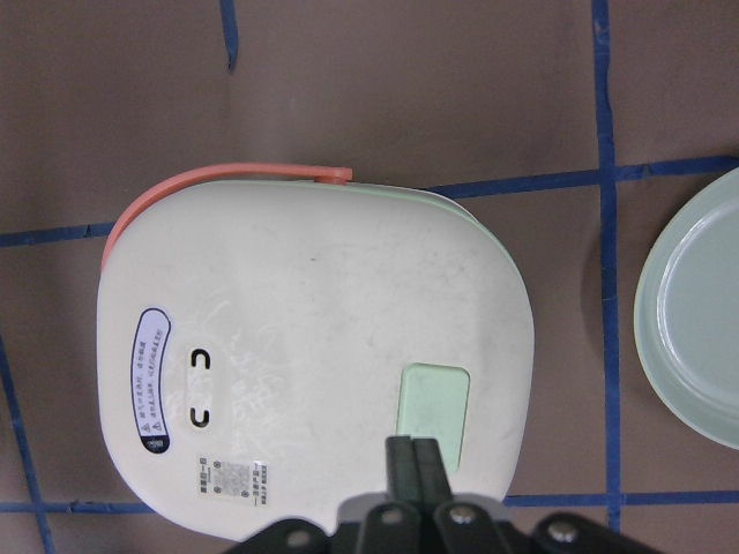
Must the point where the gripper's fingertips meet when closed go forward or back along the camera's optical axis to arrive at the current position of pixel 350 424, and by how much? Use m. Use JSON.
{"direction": "forward", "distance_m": 0.053}

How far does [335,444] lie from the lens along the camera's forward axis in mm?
215

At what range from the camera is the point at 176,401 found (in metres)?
0.220

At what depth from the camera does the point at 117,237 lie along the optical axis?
244 mm

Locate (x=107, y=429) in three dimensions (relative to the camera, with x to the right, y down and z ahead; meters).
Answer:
(-0.117, 0.068, 0.232)

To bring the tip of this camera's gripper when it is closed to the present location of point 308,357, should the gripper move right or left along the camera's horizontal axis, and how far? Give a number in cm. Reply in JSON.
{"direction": "left", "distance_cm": 3.7}

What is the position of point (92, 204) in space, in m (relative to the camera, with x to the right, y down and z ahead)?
(-0.217, -0.053, 0.408)

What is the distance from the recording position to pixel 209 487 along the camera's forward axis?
226 mm

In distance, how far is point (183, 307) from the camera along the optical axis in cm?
21.4

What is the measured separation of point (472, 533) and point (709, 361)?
0.327 m

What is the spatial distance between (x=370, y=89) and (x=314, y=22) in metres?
0.058

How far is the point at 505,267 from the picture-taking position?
208mm

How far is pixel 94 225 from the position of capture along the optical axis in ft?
1.349

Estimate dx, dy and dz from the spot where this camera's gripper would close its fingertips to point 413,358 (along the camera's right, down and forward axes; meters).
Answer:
(0.004, -0.027, 0.045)

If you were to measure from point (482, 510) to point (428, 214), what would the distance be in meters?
0.118

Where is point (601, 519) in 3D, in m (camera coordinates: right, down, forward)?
(0.170, 0.187, 0.404)

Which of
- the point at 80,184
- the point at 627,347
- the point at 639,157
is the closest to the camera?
the point at 639,157

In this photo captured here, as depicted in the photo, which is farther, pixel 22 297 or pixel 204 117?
pixel 22 297

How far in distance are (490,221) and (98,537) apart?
0.434 metres

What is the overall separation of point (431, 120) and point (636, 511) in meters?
0.326

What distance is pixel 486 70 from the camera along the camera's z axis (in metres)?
0.352

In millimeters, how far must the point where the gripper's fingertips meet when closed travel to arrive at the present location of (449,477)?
62

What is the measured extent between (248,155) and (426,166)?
128mm

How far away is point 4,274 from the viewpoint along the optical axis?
0.430m

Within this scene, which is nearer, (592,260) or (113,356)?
(113,356)

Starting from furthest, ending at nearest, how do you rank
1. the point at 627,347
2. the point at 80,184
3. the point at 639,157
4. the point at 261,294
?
1. the point at 80,184
2. the point at 627,347
3. the point at 639,157
4. the point at 261,294

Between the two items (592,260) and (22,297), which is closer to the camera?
(592,260)
